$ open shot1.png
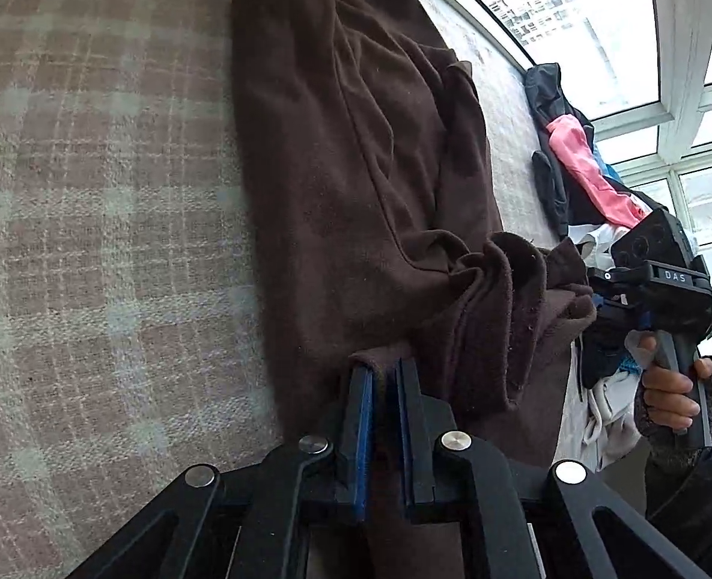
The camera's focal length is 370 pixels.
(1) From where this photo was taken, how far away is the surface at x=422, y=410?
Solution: ~0.100 metres.
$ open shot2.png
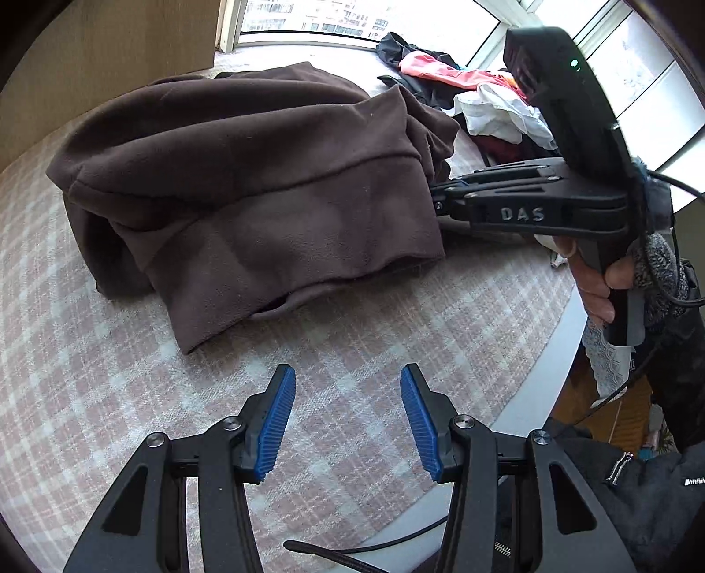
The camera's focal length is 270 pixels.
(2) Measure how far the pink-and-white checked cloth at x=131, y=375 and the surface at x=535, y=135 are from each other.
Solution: ~0.631 metres.
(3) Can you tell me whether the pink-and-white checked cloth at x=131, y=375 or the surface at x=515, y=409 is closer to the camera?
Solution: The pink-and-white checked cloth at x=131, y=375.
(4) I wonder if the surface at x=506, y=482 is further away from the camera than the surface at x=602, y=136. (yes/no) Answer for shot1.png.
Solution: No.
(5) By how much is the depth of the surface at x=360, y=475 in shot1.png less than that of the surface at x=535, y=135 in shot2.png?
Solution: 0.252 metres.
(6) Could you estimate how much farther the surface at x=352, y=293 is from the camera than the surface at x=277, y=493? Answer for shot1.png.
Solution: ~0.086 metres.
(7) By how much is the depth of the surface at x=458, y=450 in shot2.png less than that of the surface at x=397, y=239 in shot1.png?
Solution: 0.114 metres.
